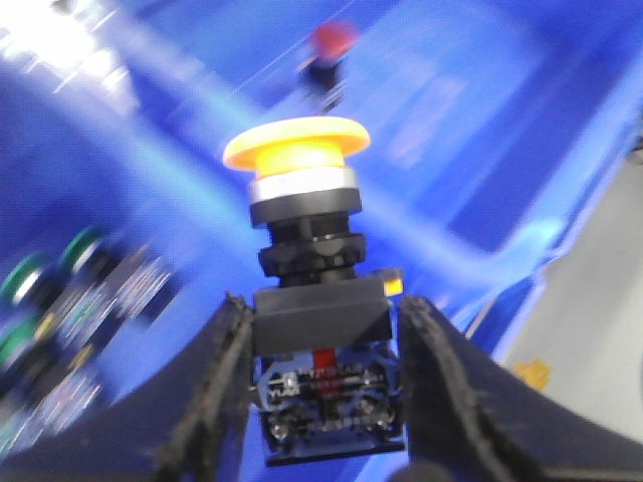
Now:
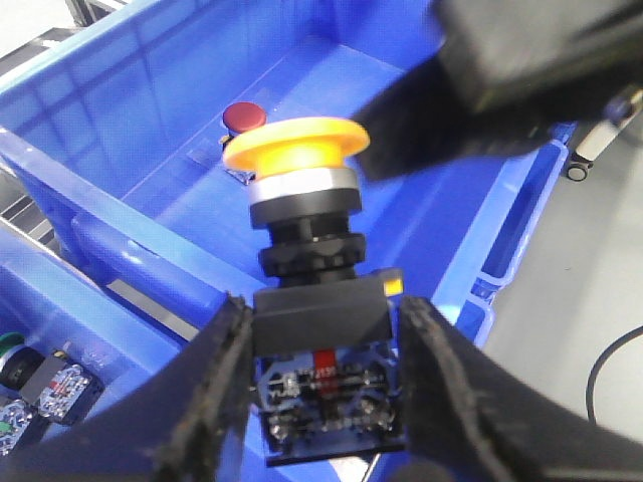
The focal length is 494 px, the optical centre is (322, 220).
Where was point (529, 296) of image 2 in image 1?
[579, 277]
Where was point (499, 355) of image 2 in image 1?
[542, 333]
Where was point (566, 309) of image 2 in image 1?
[616, 294]
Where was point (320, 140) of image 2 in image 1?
moved
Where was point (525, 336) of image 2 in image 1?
[571, 317]
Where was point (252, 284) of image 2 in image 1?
hidden
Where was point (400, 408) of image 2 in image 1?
on the gripper
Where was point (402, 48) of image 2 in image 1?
out of view
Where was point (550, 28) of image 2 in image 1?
out of view
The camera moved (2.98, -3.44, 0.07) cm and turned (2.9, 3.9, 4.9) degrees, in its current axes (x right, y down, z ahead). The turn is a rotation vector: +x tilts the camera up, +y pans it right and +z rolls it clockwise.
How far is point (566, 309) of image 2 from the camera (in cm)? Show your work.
Match in image 1: (616, 294)
Lens distortion: small
With the camera's turn undone = (616, 294) rotated by (-2.9, -3.9, -4.9) degrees = (580, 293)
Parallax in y = 293 - 309 = -16 px
Pixels from centre = 293 - 220 = 73 px
Depth = (focal length · move down - pixels from centre · move ahead) / parallax = (494 · (-3.44) - 73 · 0.07) / (-16) = (-1699.36 - 5.11) / (-16) = -1704.47 / (-16) = 106.5 cm
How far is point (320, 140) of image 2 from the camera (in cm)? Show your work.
Match in image 1: it moved, so can't triangulate
Depth ≈ 11.8 cm
